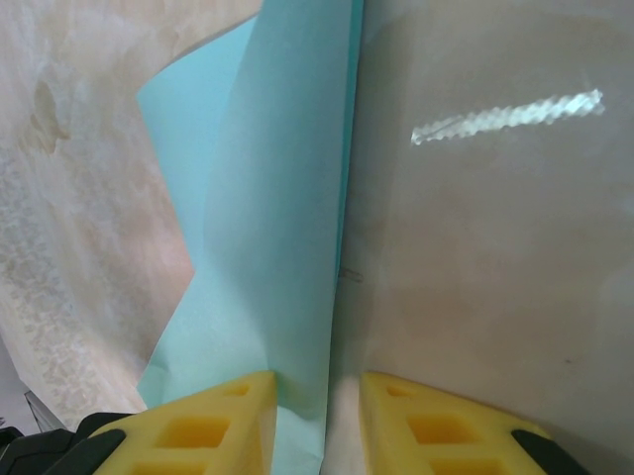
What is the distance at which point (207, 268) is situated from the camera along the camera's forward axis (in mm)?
112

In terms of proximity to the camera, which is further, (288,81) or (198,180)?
(198,180)

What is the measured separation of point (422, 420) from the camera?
7.0 centimetres

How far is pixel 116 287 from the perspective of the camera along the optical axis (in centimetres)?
18.1

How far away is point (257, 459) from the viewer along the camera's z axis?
7.0cm

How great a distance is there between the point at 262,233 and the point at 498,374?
0.057m

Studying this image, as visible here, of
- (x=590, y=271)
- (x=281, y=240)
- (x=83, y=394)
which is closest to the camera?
(x=590, y=271)

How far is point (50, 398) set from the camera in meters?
0.434

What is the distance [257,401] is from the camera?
74 mm

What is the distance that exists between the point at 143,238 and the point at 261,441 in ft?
0.321

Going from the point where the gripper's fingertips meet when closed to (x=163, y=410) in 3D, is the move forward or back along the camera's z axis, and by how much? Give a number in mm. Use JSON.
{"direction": "back", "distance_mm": 22}

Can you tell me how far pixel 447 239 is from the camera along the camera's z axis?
67mm

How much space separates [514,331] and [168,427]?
61 mm

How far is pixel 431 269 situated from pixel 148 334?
145 mm

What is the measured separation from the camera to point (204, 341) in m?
0.129

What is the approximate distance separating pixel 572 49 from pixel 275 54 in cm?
4.9

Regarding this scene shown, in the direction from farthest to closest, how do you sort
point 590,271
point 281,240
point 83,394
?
point 83,394 → point 281,240 → point 590,271

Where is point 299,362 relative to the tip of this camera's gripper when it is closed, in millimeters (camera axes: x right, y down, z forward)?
(-5, -3, 9)

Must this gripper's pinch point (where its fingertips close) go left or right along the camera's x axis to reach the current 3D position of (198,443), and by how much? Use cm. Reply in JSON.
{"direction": "left", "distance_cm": 2.3}

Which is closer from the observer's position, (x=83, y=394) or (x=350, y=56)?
(x=350, y=56)

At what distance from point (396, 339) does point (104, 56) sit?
0.403 feet

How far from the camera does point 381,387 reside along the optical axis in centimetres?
8.0

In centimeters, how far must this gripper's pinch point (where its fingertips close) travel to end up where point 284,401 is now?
2.3

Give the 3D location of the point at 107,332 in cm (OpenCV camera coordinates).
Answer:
(-11.6, 5.0, 21.3)

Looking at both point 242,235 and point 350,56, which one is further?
point 242,235

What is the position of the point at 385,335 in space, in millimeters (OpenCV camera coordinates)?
(15, 20, 83)

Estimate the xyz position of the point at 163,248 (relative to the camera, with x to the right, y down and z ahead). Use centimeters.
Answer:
(-5.4, 0.2, 13.7)
